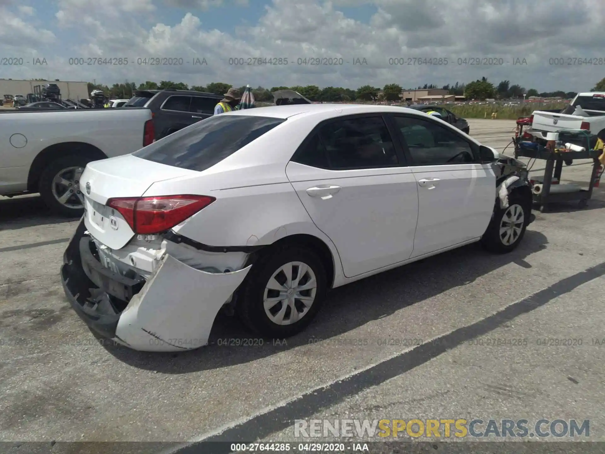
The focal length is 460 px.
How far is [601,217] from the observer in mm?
7074

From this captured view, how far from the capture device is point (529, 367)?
123 inches

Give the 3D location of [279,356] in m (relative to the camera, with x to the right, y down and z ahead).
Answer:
(-0.16, 0.90, 3.21)

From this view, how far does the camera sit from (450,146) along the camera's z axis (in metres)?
4.42

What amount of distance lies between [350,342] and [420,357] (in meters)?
0.50

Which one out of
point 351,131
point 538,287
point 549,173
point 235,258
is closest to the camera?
point 235,258

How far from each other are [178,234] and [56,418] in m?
1.22

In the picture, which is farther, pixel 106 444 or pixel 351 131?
pixel 351 131

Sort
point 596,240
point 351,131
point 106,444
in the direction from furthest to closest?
point 596,240
point 351,131
point 106,444

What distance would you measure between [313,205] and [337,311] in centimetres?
109

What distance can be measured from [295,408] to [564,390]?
5.56 ft

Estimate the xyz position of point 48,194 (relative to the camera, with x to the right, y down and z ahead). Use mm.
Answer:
(-3481, -438, 6309)

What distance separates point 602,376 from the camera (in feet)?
10.0

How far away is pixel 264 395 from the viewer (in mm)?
2793

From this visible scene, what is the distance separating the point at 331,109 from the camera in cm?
370

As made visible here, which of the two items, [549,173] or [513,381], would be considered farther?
[549,173]

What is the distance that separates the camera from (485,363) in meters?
3.15

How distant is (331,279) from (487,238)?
7.67ft

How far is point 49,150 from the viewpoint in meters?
6.29

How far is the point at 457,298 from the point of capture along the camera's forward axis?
13.5 feet

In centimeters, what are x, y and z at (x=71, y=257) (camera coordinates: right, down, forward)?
(-183, 24, 366)

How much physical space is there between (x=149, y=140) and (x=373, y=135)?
14.3 feet

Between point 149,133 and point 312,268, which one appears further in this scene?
point 149,133
